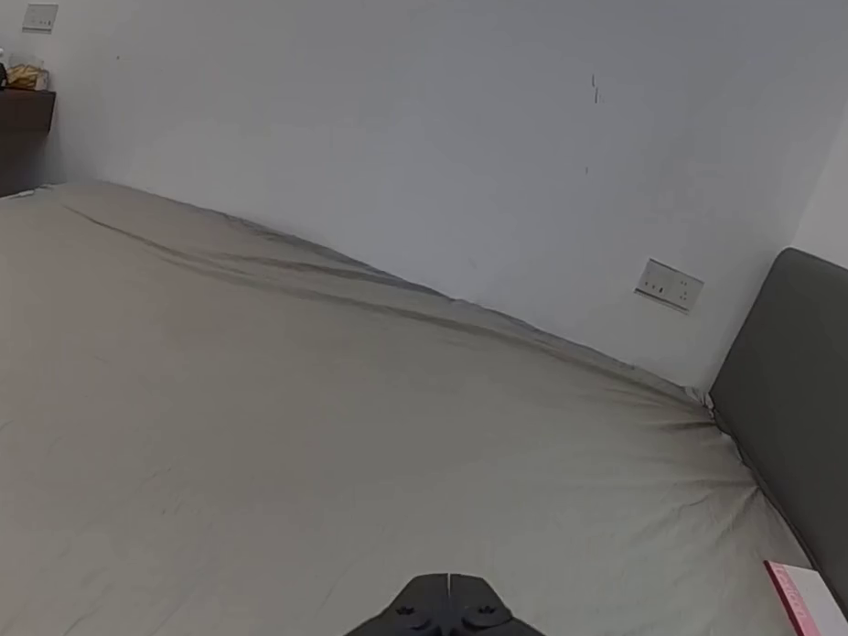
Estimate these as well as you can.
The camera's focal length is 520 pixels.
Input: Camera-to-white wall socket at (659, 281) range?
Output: about 132.9 cm
